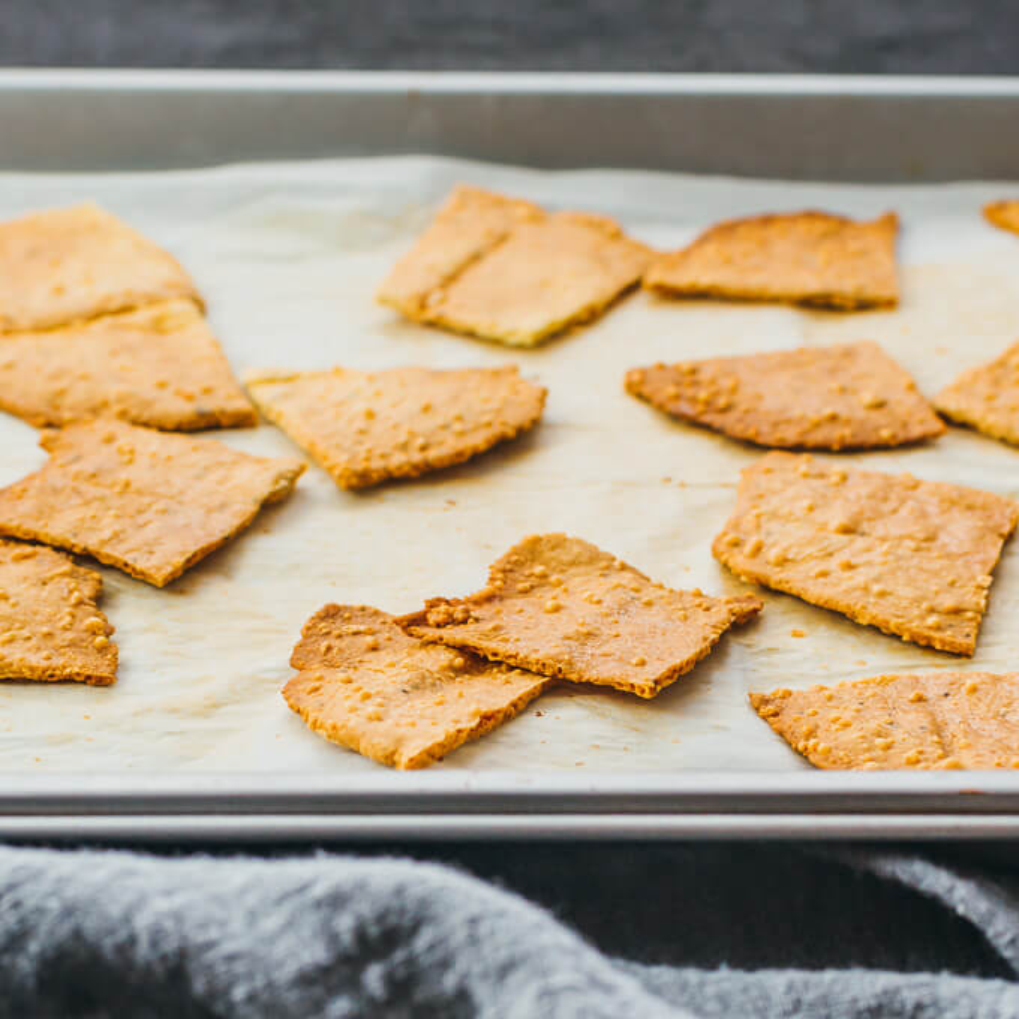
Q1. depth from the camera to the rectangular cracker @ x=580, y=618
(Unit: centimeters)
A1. 48.0 centimeters

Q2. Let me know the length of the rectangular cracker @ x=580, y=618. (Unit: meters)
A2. 0.082 meters

